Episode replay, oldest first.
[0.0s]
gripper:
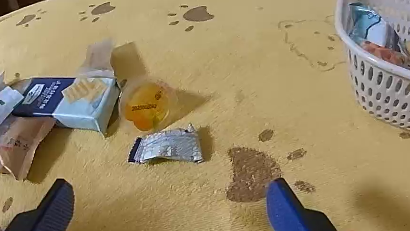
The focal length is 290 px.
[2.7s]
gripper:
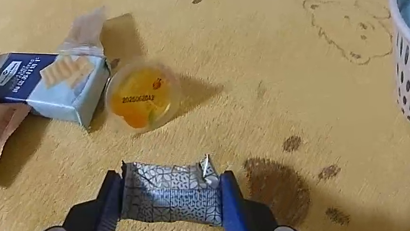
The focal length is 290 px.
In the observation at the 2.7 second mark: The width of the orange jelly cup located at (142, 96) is 46 mm.
